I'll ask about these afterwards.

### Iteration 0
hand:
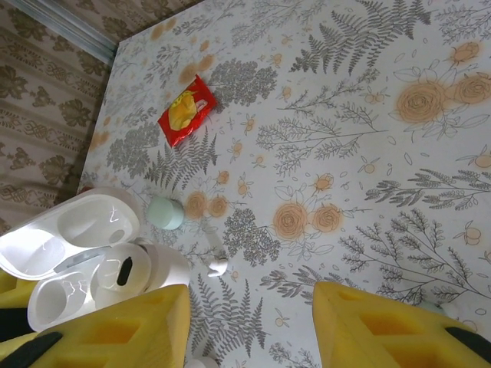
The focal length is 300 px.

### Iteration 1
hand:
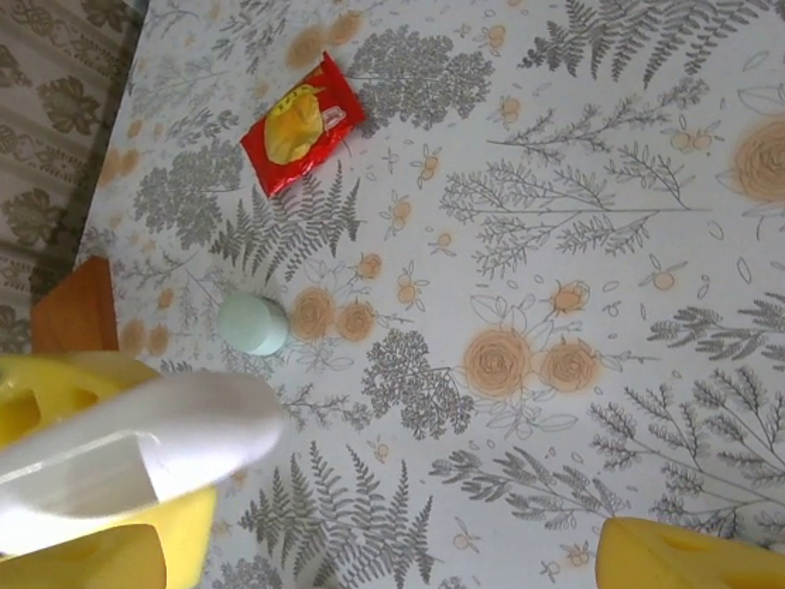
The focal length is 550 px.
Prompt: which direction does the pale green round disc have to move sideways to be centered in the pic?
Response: Right.

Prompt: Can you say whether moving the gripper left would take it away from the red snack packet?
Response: No.

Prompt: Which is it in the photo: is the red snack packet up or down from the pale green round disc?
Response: Up.

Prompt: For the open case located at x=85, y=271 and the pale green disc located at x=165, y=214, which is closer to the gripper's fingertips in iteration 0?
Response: The open case.

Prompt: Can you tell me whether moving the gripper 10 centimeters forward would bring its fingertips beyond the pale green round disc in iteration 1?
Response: No.

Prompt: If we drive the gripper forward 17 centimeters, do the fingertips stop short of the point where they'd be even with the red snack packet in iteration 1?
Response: Yes.

